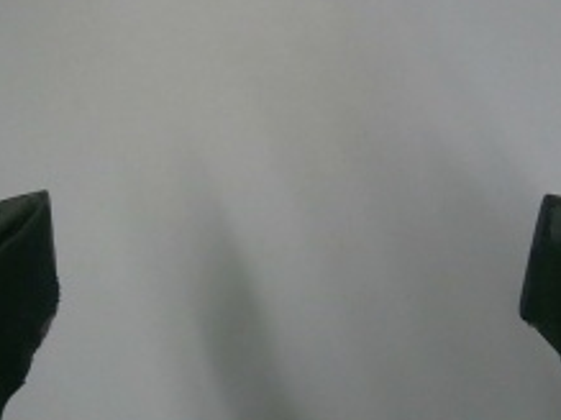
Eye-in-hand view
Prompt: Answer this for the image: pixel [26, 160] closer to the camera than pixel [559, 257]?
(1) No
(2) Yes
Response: 1

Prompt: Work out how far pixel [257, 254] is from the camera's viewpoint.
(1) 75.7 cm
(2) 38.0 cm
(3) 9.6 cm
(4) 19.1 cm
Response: 4

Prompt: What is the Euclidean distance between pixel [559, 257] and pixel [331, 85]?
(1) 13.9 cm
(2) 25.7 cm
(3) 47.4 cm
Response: 1

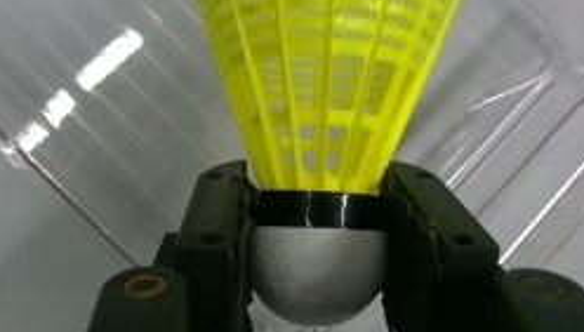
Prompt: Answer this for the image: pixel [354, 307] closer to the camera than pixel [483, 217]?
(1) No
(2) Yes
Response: 2

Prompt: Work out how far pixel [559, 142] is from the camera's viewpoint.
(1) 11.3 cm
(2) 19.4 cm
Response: 2

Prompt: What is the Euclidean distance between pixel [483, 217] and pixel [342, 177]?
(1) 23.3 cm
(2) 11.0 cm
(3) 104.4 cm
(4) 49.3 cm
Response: 2

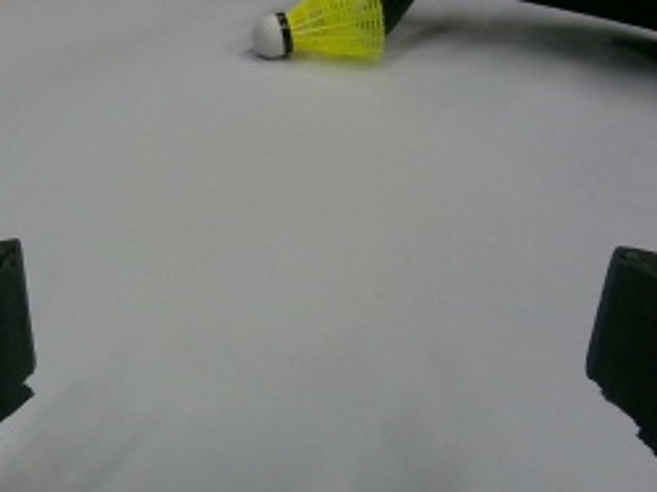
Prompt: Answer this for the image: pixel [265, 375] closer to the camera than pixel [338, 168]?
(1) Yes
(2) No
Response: 1

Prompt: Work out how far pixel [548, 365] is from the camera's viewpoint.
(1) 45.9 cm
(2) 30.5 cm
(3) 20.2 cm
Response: 3

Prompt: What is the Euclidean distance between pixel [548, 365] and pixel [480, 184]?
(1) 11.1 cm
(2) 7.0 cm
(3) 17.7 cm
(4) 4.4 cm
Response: 1

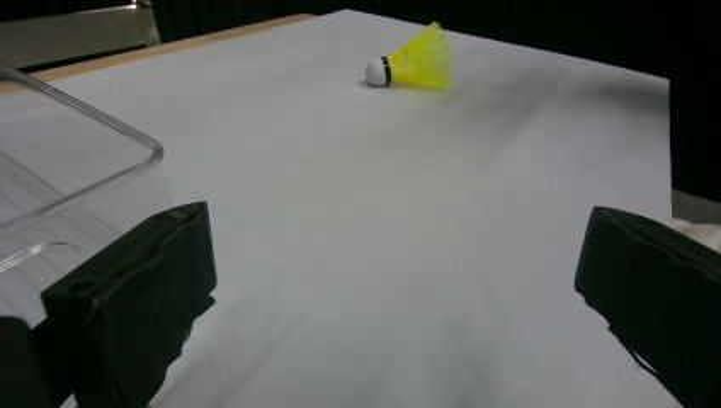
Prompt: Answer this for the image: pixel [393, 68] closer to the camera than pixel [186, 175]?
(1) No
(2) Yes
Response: 1

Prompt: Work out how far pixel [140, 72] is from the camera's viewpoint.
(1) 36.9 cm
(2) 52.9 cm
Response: 1

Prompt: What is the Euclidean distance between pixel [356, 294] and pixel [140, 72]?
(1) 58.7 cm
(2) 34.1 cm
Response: 2

